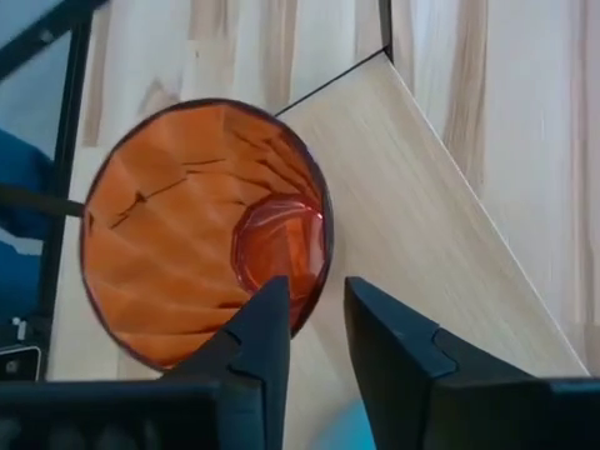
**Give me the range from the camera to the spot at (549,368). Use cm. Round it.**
20

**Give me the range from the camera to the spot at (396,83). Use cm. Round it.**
24

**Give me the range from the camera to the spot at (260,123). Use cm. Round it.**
13

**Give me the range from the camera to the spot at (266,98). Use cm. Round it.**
30

